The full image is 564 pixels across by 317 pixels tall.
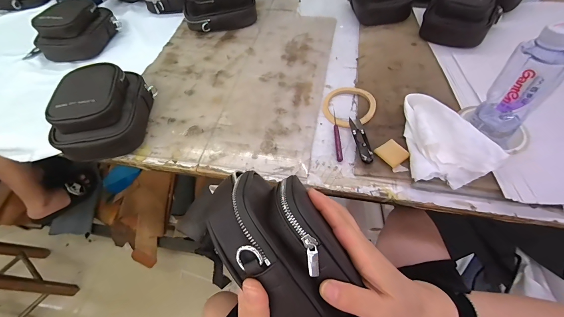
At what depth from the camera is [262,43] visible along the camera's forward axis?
0.608m

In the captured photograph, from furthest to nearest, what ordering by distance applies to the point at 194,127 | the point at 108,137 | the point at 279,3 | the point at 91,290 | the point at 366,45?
the point at 91,290 > the point at 279,3 > the point at 366,45 > the point at 194,127 > the point at 108,137

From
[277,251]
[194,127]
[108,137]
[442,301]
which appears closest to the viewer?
[277,251]

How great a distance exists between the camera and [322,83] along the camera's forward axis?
0.523 meters

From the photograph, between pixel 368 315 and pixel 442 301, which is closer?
pixel 368 315

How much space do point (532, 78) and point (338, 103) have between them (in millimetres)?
267

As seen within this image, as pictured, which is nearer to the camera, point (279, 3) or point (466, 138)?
point (466, 138)

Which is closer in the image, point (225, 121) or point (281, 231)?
point (281, 231)

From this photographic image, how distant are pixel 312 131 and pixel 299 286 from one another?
284 millimetres

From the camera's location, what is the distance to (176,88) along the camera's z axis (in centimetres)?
52.5

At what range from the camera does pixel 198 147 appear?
433 millimetres

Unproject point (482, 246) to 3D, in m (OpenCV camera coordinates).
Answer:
(0.602, 0.263, 0.777)

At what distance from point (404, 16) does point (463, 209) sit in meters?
0.485

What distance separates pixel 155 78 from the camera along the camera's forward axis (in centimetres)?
54.7

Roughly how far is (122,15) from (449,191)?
0.881 meters

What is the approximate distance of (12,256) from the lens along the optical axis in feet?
3.260

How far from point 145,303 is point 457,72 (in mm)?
1279

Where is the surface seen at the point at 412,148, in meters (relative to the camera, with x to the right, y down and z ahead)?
(0.196, -0.015, 0.390)

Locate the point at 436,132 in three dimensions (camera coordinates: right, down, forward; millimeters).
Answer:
(226, -38, 378)

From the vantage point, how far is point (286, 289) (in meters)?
0.211

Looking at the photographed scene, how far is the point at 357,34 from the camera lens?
0.618 metres

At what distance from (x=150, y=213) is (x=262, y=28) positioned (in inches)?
32.60

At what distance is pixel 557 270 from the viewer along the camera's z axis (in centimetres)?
78.8
